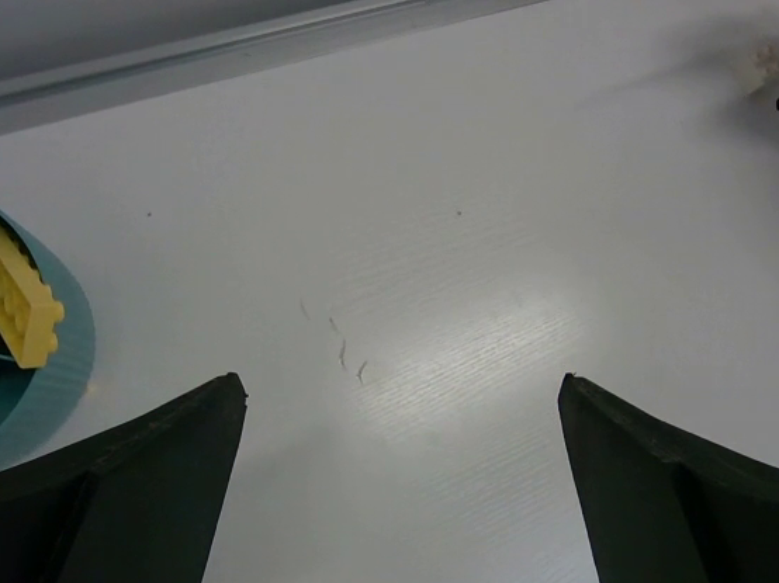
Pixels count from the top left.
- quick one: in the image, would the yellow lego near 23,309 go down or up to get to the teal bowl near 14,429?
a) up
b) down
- b) down
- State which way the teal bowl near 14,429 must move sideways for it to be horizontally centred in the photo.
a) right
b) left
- a) right
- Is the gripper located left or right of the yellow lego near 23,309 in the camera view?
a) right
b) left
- a) right
